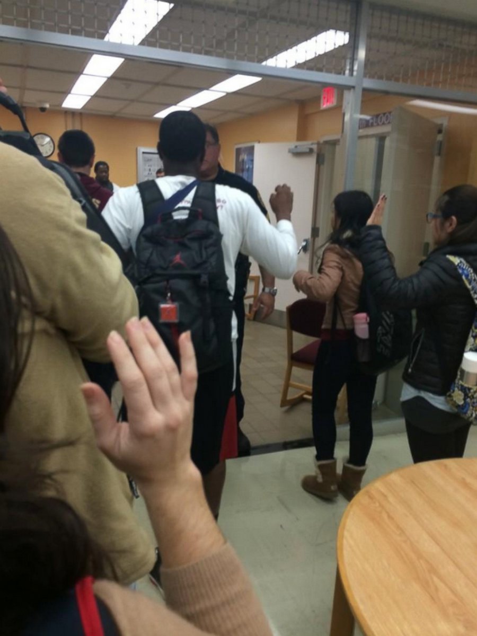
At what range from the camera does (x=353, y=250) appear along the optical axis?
201cm

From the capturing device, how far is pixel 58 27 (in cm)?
186

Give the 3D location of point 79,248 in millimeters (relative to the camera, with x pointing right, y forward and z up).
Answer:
(-213, 632, 94)

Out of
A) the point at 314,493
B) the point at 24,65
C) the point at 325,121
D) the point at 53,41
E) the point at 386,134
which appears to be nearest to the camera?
the point at 53,41

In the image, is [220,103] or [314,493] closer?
[314,493]

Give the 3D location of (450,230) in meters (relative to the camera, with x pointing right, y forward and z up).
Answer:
(0.74, 1.64, 0.31)

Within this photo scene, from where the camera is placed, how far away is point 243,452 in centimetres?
260

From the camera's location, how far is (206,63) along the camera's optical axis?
6.81 feet

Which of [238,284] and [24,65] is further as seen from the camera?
[24,65]

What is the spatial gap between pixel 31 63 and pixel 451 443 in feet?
18.0

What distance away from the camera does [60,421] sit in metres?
0.67

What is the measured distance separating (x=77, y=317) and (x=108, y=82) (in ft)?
20.3

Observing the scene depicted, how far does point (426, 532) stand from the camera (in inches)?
42.8

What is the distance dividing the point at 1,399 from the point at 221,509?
1916 millimetres

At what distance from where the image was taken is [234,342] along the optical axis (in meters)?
1.69

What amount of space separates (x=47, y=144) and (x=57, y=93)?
1400 mm

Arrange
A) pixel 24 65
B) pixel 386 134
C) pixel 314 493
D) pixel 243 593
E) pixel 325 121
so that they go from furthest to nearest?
1. pixel 325 121
2. pixel 24 65
3. pixel 386 134
4. pixel 314 493
5. pixel 243 593

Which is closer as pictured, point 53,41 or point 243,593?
point 243,593

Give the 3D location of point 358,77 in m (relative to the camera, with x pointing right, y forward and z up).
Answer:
(0.61, 2.40, 1.22)

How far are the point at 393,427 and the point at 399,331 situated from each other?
3.76 feet

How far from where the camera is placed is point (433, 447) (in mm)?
1717

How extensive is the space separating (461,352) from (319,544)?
97 cm

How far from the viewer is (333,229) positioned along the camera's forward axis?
2.13 meters
